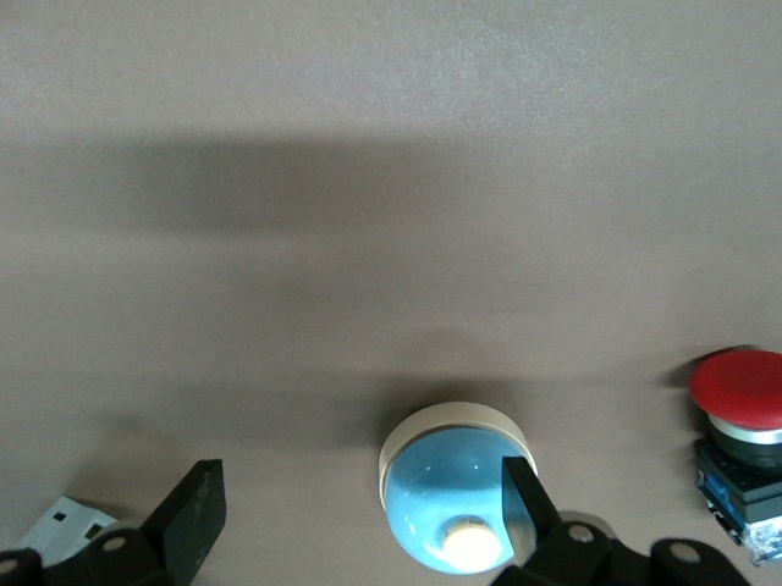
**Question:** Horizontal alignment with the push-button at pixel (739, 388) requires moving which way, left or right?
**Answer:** The push-button at pixel (739, 388)? right.

